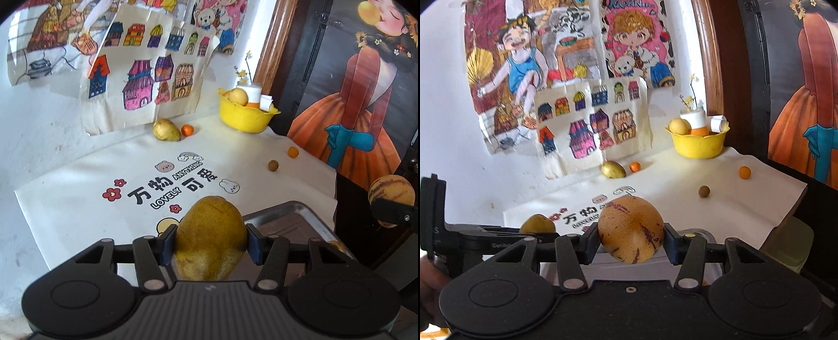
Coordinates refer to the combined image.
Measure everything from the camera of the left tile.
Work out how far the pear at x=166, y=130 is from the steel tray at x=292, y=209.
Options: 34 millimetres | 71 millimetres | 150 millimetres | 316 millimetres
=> 316 millimetres
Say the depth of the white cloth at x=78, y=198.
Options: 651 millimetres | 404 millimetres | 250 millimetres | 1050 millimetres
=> 250 millimetres
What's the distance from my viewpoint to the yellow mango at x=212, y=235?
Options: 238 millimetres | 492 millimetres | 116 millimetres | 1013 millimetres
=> 116 millimetres
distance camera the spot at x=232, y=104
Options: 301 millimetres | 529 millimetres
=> 529 millimetres
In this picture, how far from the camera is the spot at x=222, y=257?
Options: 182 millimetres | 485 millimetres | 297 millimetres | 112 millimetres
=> 112 millimetres
